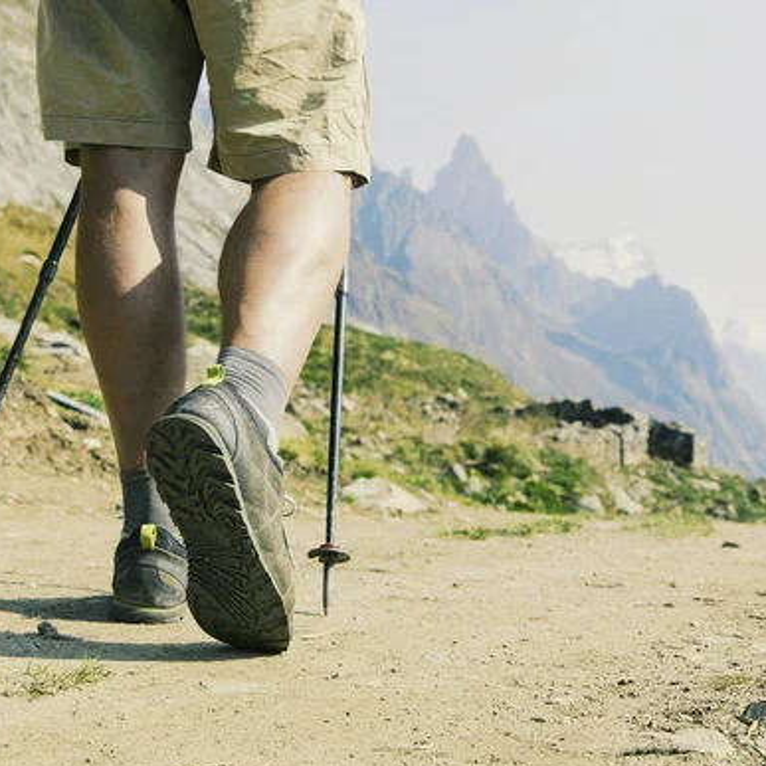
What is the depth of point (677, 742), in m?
1.723
